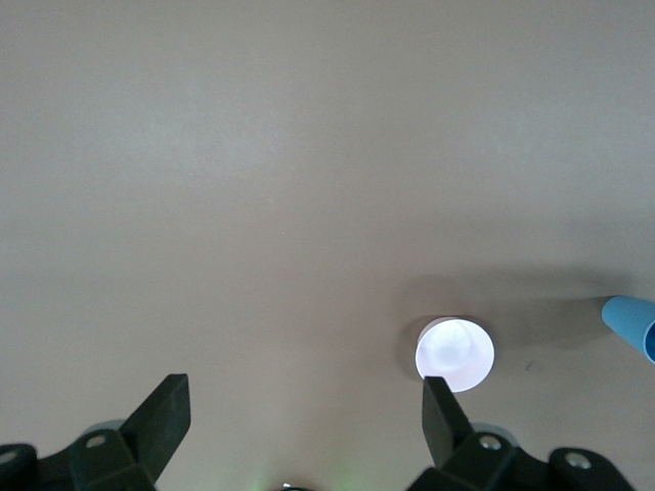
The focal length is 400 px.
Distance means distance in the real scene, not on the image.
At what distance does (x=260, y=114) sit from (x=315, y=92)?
0.281 feet

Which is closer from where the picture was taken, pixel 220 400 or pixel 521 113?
pixel 521 113

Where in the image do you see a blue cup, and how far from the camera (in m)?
(631, 322), 0.546 m

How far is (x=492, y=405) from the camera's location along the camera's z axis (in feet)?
2.16

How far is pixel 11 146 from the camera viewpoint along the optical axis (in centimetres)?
59.2

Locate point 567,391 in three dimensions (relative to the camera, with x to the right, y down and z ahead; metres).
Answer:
(0.392, 0.234, 0.651)

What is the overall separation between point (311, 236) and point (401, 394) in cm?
30.3

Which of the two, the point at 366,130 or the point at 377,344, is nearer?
the point at 366,130

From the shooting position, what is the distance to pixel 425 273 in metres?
0.62

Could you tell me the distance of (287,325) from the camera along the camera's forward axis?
638 mm

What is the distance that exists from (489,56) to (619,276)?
0.39m

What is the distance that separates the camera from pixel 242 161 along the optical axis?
1.932ft

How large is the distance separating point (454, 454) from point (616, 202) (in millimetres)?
638

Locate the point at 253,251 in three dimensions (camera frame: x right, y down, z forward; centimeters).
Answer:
(-12.0, 0.2, 61.6)

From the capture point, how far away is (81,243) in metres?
0.62

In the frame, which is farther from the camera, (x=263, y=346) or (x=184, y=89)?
(x=263, y=346)

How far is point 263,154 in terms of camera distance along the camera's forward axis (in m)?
0.59

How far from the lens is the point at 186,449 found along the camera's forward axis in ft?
2.25
